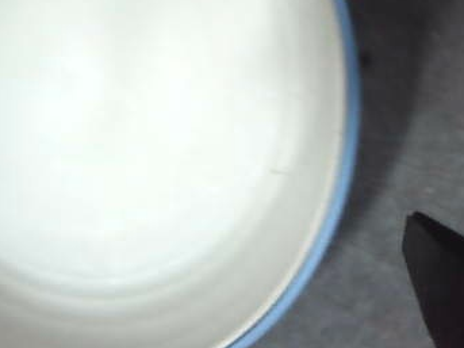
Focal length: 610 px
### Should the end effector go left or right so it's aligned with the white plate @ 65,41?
left

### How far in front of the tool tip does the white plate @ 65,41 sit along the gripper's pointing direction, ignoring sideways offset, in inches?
4.2 inches

